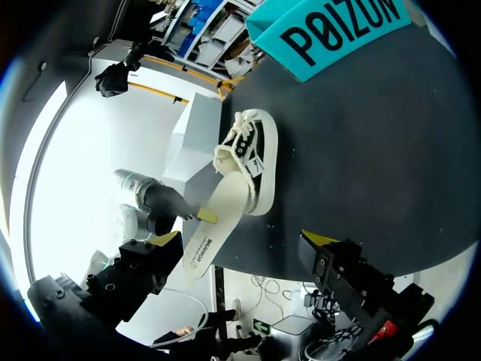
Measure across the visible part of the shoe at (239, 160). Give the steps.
True size: about 13.5 cm
Edge pixels: (214, 159), (276, 163)
Size in pixels = sqrt((276 - 214)^2 + (163 - 159)^2) = 62 px
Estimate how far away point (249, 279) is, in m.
1.327
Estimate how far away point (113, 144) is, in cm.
132.0
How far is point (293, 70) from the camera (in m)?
0.277
